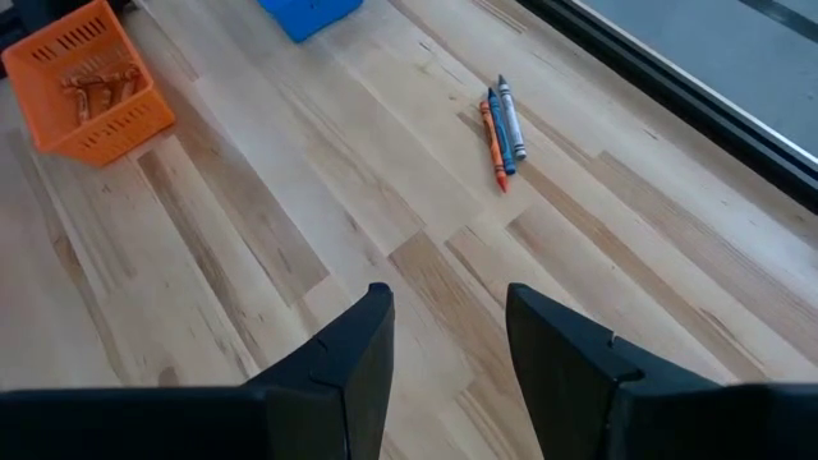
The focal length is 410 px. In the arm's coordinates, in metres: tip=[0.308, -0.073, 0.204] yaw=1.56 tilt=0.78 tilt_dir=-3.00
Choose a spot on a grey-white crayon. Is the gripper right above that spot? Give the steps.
Grey-white crayon: at (515, 134)
Going straight down, the gripper lands at: (475, 369)
Gap right in the picture ≈ 0.046 m
Gap up in the picture ≈ 0.195 m
Picture right, in the arm's axes = (cos(yaw), sin(yaw)) = (cos(1.56), sin(1.56)) = (0.011, 1.000)
Picture up, in the arm's axes = (-sin(yaw), cos(yaw)) = (-1.000, 0.011)
Move = gap right × picture right + gap up × picture up = 0.046 × (0.011, 1.000) + 0.195 × (-1.000, 0.011) = (-0.194, 0.048) m
Goal = tip + move = (0.308, -0.073) + (-0.194, 0.048) = (0.114, -0.025) m
Distance to move = √((-0.194)² + 0.048²) = 0.200 m
Lined up (within 0.02 m)? 0.200 ≥ 0.02, so no
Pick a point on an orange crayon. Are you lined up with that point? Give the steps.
Orange crayon: at (483, 104)
Going straight down, the gripper lands at: (475, 369)
Gap right in the picture ≈ 0.020 m
Gap up in the picture ≈ 0.232 m
Picture right, in the arm's axes = (cos(yaw), sin(yaw)) = (cos(1.56), sin(1.56)) = (0.011, 1.000)
Picture up, in the arm's axes = (-sin(yaw), cos(yaw)) = (-1.000, 0.011)
Move = gap right × picture right + gap up × picture up = 0.020 × (0.011, 1.000) + 0.232 × (-1.000, 0.011) = (-0.232, 0.023) m
Goal = tip + move = (0.308, -0.073) + (-0.232, 0.023) = (0.076, -0.050) m
Distance to move = √((-0.232)² + 0.023²) = 0.233 m
Lined up (within 0.02 m)? 0.233 ≥ 0.02, so no
